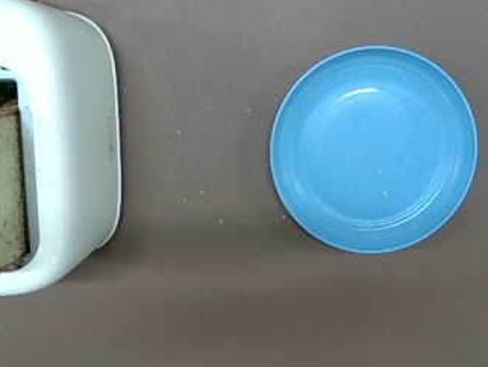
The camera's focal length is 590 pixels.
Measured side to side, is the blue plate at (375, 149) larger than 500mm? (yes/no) no
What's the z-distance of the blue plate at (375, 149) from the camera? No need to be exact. The camera is 58cm from the blue plate at (375, 149).
